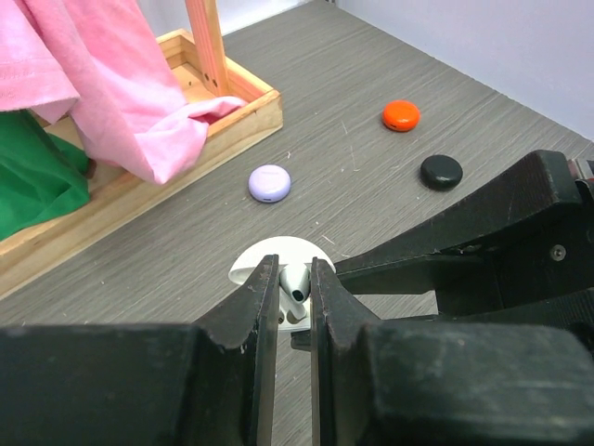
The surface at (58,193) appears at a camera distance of 35.3 cm.
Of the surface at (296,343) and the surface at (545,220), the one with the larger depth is the surface at (296,343).
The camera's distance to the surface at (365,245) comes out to 39.0 cm.
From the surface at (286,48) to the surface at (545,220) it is 58.6 cm.
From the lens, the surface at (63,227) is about 35.1 cm away.
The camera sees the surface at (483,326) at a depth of 3.5 cm.
